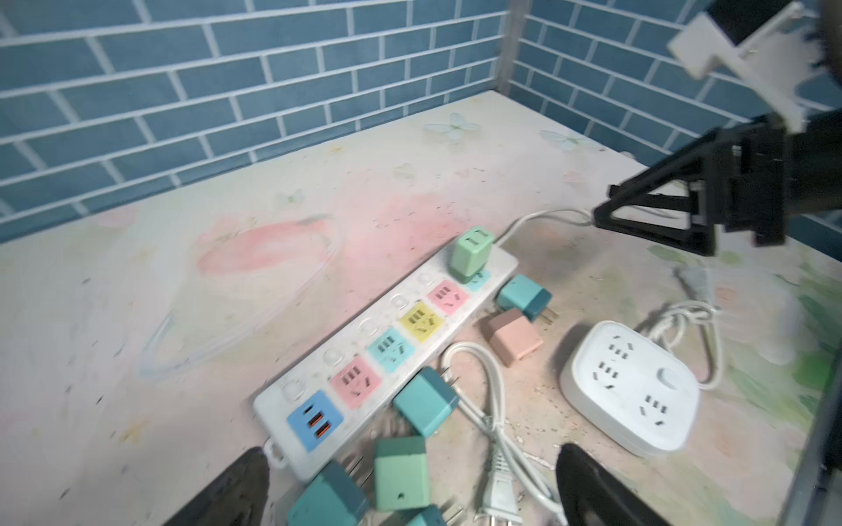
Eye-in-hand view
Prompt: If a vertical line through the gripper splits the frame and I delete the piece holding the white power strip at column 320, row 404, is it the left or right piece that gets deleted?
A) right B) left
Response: B

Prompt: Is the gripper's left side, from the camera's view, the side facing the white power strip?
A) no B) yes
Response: B

